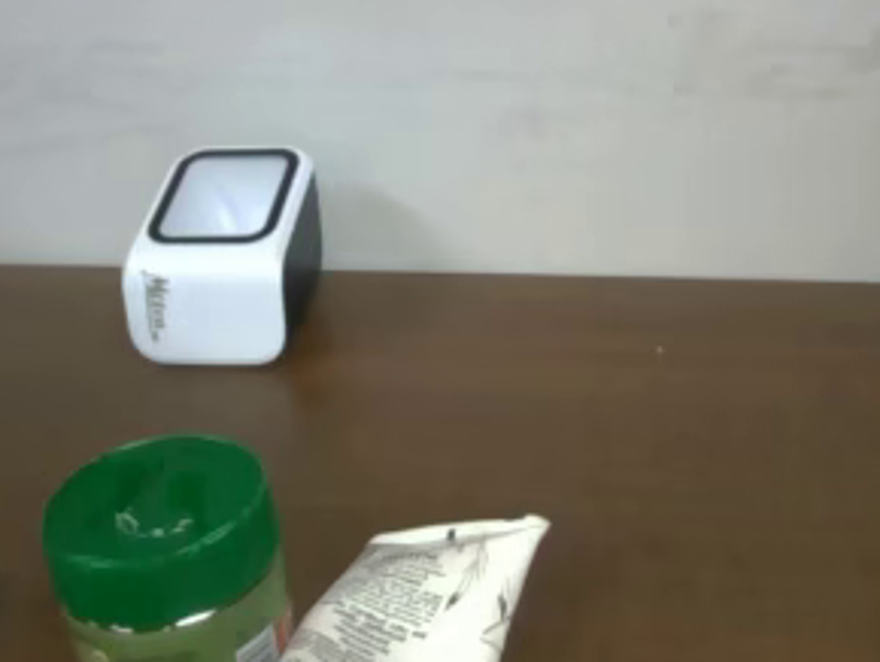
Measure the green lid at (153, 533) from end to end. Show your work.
True size ~ 6.2 cm
Endpoints: (48, 562), (271, 502)
Apparent size = sqrt((271 - 48)**2 + (562 - 502)**2) = 231 px
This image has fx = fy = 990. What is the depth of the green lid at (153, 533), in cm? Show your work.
Distance from the camera = focal length * true size / apparent size = 990 * 6.2 / 231 = 26.6 cm
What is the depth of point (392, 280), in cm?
64.0
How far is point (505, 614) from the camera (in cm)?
32.9
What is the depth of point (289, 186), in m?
0.564
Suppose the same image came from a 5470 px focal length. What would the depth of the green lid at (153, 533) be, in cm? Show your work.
Distance from the camera = focal length * true size / apparent size = 5470 * 6.2 / 231 = 146.8 cm
